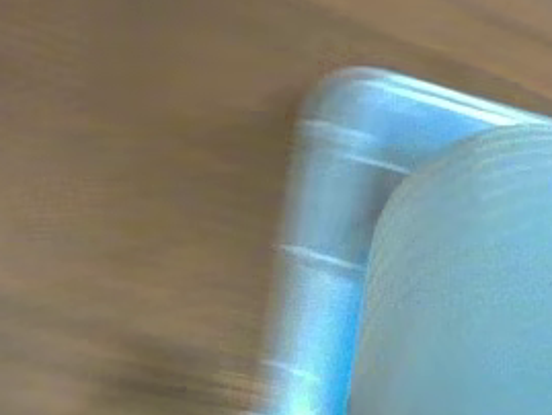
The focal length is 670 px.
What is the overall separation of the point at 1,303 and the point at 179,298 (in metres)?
0.099

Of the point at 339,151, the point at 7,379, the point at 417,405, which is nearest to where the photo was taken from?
the point at 417,405

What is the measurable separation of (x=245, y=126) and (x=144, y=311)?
0.424 ft

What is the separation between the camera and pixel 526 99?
1.515 ft

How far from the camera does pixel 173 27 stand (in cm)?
42.3

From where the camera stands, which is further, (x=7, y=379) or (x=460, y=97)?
(x=460, y=97)

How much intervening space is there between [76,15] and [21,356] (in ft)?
0.664

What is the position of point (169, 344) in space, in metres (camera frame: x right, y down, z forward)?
(-0.063, 0.083, 0.413)

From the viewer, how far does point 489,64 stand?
1.502 feet

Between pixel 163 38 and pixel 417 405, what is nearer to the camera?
pixel 417 405

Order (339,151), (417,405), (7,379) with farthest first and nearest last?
(339,151) → (7,379) → (417,405)

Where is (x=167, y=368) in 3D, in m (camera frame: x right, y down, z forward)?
(-0.064, 0.098, 0.412)

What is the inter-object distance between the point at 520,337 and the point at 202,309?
35.6cm

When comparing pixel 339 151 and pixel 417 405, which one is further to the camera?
pixel 339 151

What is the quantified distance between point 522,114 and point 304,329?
0.216m

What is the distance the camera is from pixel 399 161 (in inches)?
17.44

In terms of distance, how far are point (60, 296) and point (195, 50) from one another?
0.169 meters

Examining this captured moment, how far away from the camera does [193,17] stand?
1.397 feet

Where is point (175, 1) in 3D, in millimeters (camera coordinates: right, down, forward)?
(-61, -128, 424)

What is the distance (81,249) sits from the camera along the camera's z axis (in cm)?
40.7

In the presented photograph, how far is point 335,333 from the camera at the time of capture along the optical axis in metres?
0.430

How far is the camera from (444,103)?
45.1cm

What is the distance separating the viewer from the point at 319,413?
1.394 feet
